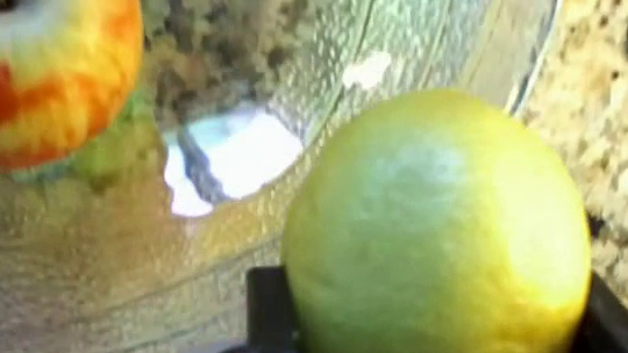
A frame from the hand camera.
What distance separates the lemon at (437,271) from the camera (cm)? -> Roughly 13.6 cm
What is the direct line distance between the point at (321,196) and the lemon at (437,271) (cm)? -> Roughly 2.5 cm
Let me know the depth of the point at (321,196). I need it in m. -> Roughly 0.149 m
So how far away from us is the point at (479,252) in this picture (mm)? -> Roughly 137 mm
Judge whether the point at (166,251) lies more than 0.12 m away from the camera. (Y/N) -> Y
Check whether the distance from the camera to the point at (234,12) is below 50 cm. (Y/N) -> Y
